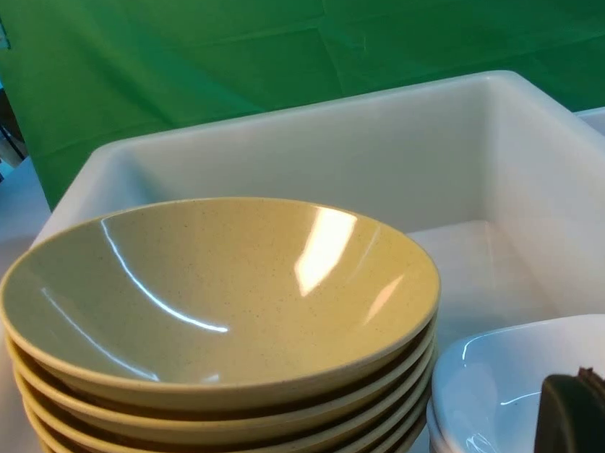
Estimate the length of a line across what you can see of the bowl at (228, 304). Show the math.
Actual size: about 20.3 cm
Edge pixels: (0, 313), (438, 296)
Size in the image = sqrt((438 - 0)^2 + (313 - 296)^2) = 438 px
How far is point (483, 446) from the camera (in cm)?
28.3
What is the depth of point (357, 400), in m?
0.267
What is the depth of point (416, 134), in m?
0.596
